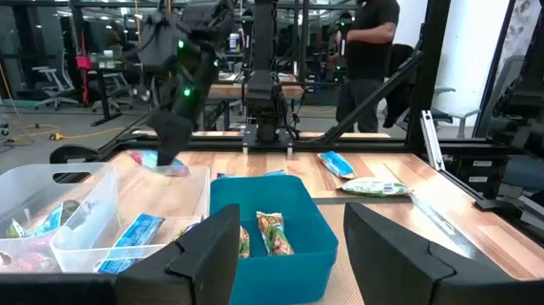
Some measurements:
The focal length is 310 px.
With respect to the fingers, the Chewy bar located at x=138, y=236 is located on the left.
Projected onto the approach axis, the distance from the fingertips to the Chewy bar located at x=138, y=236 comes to 22 cm.
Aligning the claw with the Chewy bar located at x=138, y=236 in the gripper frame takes 17 cm to the left and 15 cm down.
